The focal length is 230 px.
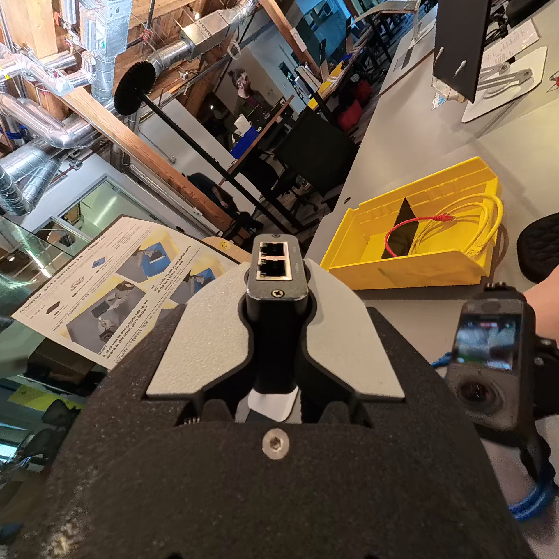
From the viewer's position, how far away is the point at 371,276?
477 mm

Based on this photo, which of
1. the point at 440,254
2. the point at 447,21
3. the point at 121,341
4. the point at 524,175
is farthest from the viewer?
the point at 447,21

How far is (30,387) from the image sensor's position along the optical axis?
191.72 inches

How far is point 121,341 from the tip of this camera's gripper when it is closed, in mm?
390

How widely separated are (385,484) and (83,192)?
14.946 ft

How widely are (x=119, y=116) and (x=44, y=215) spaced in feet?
5.337

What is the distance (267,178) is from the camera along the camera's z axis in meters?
3.033

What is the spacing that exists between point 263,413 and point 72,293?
0.458 m

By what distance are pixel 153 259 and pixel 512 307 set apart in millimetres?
532

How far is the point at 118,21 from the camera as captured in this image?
2.149 m

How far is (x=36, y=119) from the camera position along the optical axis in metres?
2.325

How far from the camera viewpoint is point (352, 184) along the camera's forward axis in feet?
3.452

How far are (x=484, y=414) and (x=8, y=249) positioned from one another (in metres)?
4.509

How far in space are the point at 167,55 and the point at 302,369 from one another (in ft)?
16.476

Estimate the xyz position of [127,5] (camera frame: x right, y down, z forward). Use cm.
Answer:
(-135.9, -245.6, 210.4)

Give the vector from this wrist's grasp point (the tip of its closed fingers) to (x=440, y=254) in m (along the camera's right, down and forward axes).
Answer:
(0.239, -0.028, 0.202)

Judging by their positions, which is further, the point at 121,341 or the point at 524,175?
the point at 524,175

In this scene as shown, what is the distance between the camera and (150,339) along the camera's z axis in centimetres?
7.8

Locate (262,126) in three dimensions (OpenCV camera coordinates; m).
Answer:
(-0.180, -1.643, 2.523)

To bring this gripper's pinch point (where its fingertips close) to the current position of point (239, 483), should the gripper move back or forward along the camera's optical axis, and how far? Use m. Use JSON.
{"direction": "back", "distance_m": 0.100}

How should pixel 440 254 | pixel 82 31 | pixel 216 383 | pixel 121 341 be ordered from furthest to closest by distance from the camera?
1. pixel 82 31
2. pixel 121 341
3. pixel 440 254
4. pixel 216 383

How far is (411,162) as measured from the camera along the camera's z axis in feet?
2.648

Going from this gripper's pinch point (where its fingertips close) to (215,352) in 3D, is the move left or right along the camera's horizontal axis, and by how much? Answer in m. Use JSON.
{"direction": "left", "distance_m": 0.019}

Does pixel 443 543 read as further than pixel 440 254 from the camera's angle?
No

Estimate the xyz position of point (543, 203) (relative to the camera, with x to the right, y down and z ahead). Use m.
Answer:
(0.429, -0.124, 0.381)

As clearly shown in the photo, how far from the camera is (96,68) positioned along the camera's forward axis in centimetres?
240.5

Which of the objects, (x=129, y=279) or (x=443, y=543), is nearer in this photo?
(x=443, y=543)
